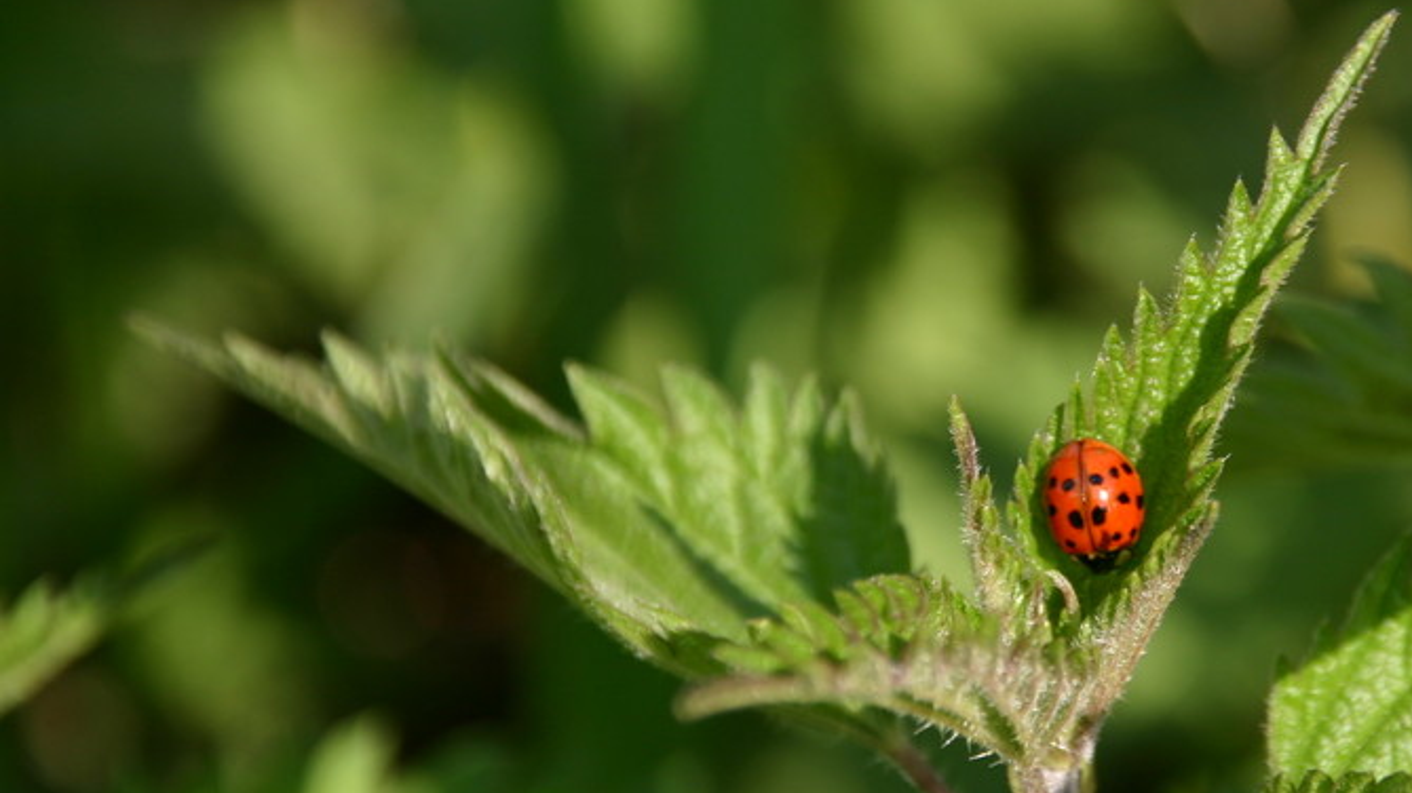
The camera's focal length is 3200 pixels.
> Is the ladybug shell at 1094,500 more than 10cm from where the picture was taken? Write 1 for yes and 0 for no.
1
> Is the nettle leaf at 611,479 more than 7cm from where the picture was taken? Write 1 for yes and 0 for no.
1
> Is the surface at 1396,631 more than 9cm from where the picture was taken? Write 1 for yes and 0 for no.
1
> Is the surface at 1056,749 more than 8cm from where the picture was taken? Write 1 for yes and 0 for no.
1
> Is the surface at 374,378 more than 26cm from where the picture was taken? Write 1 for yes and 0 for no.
0
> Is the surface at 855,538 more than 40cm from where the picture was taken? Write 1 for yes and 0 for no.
0
